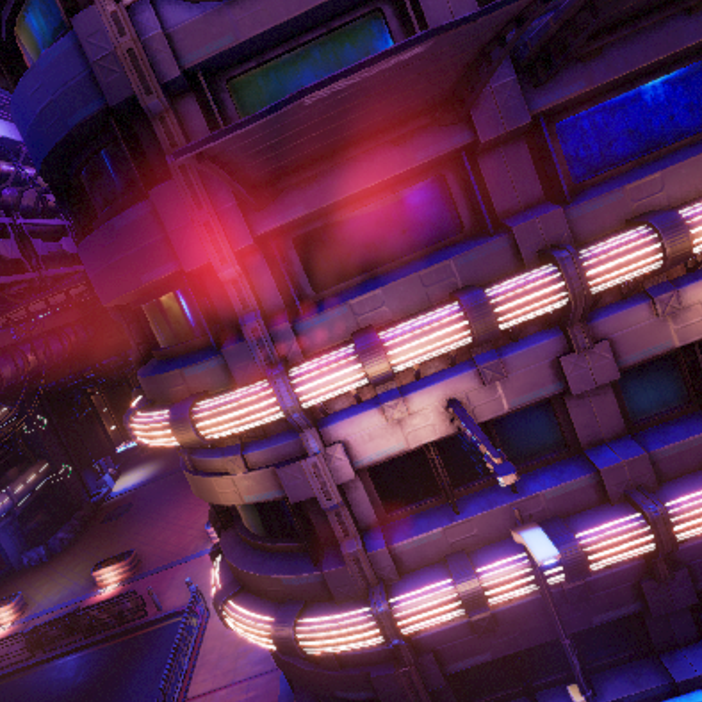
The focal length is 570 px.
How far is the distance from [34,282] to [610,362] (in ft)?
62.5

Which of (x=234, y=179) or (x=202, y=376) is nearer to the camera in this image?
(x=234, y=179)

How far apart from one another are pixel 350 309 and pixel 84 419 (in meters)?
40.4

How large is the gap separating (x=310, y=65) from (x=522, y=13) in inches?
194

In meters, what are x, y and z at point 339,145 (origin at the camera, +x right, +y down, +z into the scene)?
(-0.22, -3.36, 9.19)

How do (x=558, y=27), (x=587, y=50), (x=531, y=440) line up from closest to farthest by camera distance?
(x=558, y=27) < (x=587, y=50) < (x=531, y=440)

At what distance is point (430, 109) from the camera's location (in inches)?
372

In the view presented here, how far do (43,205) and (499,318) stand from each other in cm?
2193

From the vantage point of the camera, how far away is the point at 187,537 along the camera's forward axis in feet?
92.8

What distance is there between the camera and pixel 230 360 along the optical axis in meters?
10.1

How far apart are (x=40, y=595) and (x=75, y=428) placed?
1456cm

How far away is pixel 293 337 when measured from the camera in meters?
10.1

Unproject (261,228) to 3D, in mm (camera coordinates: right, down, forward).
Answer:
(-1604, -2154, 9820)

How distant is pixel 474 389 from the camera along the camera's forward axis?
10649 mm

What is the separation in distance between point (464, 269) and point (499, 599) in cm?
590

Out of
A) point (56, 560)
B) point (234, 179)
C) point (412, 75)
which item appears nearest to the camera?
point (412, 75)

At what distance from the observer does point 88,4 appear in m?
9.16

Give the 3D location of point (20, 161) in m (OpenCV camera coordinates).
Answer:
(-12.11, -6.96, 19.50)

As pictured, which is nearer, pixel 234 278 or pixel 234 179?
pixel 234 179

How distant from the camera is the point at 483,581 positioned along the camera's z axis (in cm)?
1055

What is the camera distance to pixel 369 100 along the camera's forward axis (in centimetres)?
729

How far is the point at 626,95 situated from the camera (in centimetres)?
1042

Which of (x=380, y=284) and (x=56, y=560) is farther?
(x=56, y=560)
